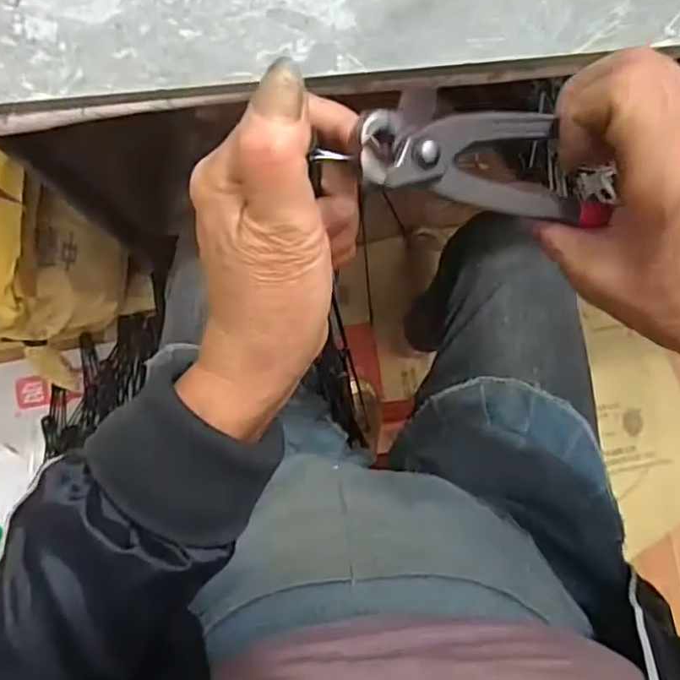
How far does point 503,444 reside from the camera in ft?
1.593

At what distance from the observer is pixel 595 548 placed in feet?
1.408

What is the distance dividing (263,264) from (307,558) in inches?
8.10

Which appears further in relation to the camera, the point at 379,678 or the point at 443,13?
the point at 443,13

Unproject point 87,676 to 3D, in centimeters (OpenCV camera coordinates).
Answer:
(-9.4, 12.4, 23.7)

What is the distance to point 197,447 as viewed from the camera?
24.3 centimetres

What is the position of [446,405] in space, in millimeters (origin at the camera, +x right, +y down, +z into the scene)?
(94, 56, 529)

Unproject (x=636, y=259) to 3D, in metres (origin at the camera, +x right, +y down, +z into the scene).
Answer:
(0.114, -0.031, 0.227)

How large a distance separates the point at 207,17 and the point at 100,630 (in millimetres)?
299

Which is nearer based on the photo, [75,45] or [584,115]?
[584,115]

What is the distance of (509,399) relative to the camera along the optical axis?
0.507 meters

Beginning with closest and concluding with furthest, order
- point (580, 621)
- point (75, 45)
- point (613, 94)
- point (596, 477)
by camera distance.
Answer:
point (613, 94), point (75, 45), point (580, 621), point (596, 477)

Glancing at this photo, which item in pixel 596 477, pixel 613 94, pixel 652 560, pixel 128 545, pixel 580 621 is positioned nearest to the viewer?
pixel 613 94

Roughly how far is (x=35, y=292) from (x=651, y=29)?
0.779 metres

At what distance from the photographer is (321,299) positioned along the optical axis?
0.227m

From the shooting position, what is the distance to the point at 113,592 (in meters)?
0.237

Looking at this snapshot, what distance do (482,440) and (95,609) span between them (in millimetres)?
329

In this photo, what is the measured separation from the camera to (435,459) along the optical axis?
1.583ft

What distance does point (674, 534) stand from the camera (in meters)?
1.122

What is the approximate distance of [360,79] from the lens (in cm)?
33.3

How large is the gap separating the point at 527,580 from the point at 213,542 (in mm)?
188

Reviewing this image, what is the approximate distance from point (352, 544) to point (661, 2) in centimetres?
36.3

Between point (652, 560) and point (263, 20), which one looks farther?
point (652, 560)
